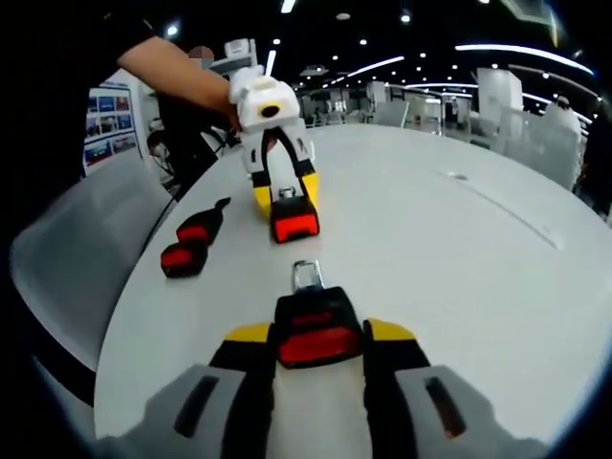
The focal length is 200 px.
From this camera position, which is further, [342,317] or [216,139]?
[216,139]

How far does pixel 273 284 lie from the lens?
173 mm

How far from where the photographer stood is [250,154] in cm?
24.4

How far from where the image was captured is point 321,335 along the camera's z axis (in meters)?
0.098

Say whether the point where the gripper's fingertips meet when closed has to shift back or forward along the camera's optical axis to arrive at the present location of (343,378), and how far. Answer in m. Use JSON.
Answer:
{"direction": "back", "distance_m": 0.027}

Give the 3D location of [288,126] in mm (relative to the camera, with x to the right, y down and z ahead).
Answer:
(-33, -143, 239)

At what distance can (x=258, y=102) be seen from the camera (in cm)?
18.2

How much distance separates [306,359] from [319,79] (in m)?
7.046

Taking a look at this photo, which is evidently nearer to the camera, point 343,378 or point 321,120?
point 343,378

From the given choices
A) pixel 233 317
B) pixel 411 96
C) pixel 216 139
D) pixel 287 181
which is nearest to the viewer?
pixel 233 317

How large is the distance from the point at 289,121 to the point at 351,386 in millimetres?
274

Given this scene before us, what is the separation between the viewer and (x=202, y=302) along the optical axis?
0.161 metres

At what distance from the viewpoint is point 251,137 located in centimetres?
23.9

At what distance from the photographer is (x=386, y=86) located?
492.2 centimetres

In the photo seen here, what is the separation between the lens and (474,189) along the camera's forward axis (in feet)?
0.924

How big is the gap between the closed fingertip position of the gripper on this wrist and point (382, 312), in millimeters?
48

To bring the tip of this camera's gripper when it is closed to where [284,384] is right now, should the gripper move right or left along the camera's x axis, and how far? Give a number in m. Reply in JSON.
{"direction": "left", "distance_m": 0.022}

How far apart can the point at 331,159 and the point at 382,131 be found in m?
0.679

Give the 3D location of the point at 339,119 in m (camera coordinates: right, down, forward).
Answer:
(0.752, -3.271, 5.010)

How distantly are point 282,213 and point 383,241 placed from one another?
0.368 ft

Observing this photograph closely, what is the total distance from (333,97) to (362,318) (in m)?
6.915

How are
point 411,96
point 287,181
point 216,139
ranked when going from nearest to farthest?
point 287,181 → point 216,139 → point 411,96

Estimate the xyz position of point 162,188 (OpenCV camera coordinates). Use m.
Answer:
(-0.385, -0.116, 0.397)

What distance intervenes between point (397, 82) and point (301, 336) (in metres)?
7.342

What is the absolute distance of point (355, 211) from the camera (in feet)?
0.856

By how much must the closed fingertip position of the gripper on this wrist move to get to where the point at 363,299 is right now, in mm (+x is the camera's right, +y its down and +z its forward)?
(35, -11, 22)
